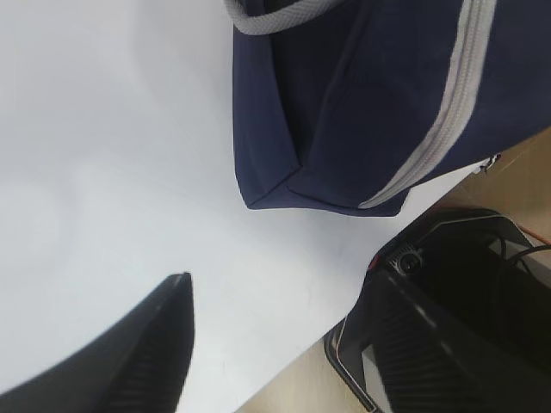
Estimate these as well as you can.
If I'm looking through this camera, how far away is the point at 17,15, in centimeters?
38.1 centimeters.
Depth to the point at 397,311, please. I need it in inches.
3.8 inches.
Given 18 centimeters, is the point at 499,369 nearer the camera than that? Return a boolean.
True
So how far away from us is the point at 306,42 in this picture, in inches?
8.7 inches.
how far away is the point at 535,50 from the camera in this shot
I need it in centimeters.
18.8 centimeters.
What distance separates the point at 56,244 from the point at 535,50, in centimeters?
37.0 centimeters.
